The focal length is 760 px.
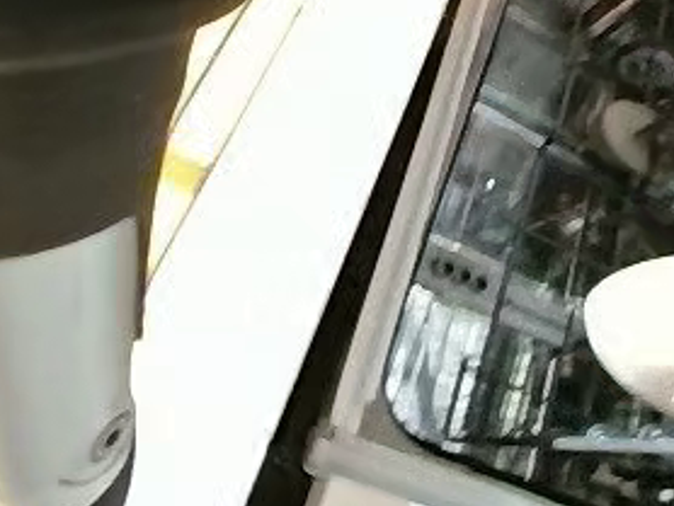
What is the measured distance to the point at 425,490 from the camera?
0.951 ft

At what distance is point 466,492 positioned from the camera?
0.295 m

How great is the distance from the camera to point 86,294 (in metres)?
0.072

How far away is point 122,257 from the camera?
0.237 ft

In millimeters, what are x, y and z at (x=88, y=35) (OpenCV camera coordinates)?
(-17, -15, 55)

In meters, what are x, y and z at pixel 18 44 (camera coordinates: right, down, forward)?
(-0.021, -0.014, 0.054)

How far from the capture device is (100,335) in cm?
7.6

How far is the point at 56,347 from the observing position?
73 millimetres

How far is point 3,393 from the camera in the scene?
7.4 centimetres

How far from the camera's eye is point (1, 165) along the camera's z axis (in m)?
0.060

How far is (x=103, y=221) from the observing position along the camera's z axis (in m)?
0.068
